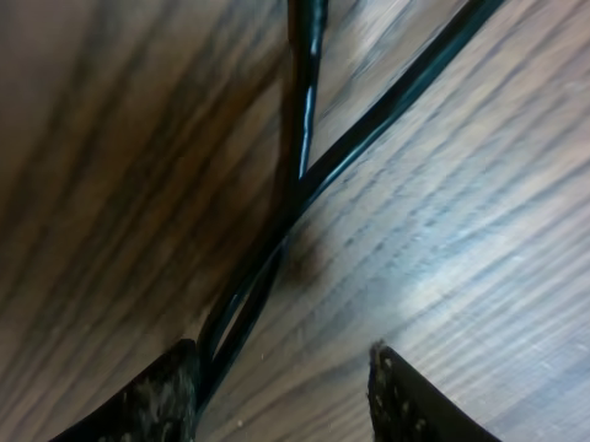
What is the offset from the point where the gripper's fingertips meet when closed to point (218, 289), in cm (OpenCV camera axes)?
(-1.9, -1.5, 1.5)

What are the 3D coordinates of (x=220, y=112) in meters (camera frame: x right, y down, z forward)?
(-0.017, -0.025, 0.091)

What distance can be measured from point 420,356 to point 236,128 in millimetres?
92

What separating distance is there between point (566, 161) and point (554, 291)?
0.042 m

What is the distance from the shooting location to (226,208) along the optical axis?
3.98 inches

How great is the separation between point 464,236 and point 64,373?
123 millimetres

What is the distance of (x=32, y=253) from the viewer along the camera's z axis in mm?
101

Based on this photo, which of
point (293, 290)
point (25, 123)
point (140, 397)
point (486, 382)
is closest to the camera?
point (140, 397)

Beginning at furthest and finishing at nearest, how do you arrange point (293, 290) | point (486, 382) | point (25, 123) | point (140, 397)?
point (486, 382) → point (293, 290) → point (25, 123) → point (140, 397)

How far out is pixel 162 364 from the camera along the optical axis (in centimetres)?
7.7

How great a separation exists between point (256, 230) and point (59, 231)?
4.9 centimetres

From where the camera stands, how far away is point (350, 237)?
10.8 centimetres

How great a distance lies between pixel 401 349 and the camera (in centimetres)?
12.6

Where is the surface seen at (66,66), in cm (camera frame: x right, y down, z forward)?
(-4.9, -3.3, 8.5)

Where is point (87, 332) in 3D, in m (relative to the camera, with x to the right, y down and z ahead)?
(-0.059, 0.032, 0.112)

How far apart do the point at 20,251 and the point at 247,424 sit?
0.288ft

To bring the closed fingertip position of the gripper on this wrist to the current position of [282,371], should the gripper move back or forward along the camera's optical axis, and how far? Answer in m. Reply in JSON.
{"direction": "forward", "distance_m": 0.030}

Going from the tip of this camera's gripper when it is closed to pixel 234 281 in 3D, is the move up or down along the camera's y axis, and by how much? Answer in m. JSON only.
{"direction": "up", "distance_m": 0.017}

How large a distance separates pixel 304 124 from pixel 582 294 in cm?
10.3

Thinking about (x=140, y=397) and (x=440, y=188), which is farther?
(x=440, y=188)

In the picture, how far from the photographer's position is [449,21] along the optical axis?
88mm

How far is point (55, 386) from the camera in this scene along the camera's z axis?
0.119m

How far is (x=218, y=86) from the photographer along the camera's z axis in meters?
0.089

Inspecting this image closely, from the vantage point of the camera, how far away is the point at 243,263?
10.8 centimetres

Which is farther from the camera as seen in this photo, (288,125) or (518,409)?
(518,409)

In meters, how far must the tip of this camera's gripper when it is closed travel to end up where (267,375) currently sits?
0.034

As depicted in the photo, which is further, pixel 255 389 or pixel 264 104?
pixel 255 389
